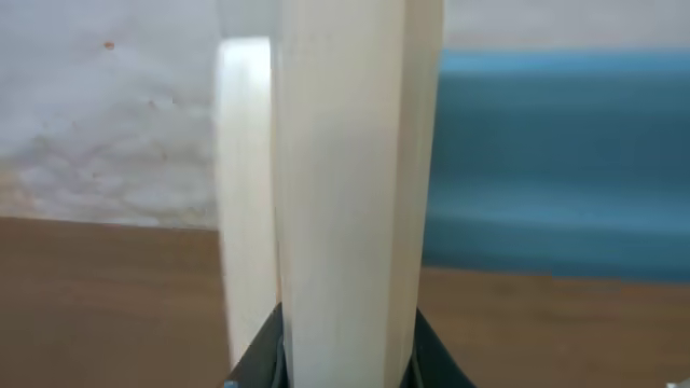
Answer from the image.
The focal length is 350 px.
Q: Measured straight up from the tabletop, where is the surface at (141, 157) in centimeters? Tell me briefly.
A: It's 10.9 centimetres up.
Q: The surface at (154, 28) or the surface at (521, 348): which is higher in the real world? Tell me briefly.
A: It's the surface at (154, 28).
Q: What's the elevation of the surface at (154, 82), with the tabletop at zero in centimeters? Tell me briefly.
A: Its height is 20.5 centimetres.
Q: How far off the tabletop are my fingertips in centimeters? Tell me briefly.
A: I'd estimate 21.0 centimetres.
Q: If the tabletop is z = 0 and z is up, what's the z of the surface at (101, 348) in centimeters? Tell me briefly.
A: Its height is 0.0 centimetres.
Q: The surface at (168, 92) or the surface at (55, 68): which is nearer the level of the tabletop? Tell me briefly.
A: The surface at (168, 92) is lower.
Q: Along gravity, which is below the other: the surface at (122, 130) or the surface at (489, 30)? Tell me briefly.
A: The surface at (122, 130) is lower.
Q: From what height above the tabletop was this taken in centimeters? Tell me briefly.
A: The camera is at 28.9 centimetres.
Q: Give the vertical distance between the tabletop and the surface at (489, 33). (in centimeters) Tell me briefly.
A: Its height is 24.8 centimetres.
